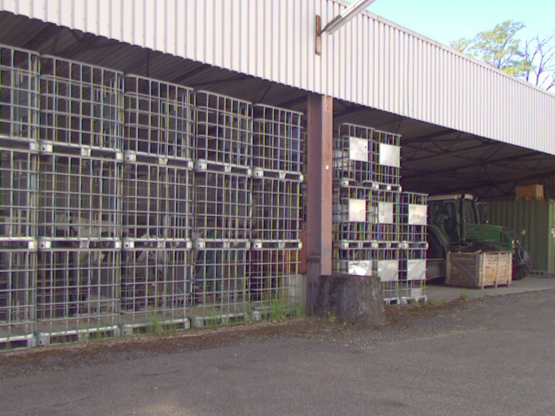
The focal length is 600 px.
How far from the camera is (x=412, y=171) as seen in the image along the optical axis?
31989mm

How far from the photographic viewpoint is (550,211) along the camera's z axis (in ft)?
78.8

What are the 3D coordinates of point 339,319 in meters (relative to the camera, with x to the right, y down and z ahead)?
(1.00, 1.79, 10.07)

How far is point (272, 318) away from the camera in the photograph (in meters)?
9.71

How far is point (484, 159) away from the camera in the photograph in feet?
95.4

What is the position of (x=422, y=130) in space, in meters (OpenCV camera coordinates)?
(5.18, -2.70, 22.85)

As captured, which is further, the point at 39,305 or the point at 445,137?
the point at 445,137

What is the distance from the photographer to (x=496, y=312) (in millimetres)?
12056

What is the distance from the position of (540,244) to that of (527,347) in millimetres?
17176

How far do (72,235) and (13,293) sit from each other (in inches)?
57.7

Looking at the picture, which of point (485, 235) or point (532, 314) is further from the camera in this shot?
point (485, 235)

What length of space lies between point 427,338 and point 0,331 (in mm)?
5808

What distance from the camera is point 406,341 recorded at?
332 inches

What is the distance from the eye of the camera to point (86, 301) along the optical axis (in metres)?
8.81

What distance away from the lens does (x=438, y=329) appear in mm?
9748

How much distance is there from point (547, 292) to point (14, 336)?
14398mm

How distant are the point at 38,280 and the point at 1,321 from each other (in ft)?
2.45

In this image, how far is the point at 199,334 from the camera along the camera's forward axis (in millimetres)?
8285

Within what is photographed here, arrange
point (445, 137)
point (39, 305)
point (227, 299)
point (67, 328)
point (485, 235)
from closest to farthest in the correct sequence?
point (67, 328)
point (39, 305)
point (227, 299)
point (485, 235)
point (445, 137)

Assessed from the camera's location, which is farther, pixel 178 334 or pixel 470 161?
pixel 470 161

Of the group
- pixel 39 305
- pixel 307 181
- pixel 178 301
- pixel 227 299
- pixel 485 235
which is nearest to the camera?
pixel 39 305

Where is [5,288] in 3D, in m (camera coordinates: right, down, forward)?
(-3.79, 1.08, 7.87)

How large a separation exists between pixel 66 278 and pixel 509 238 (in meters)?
16.7
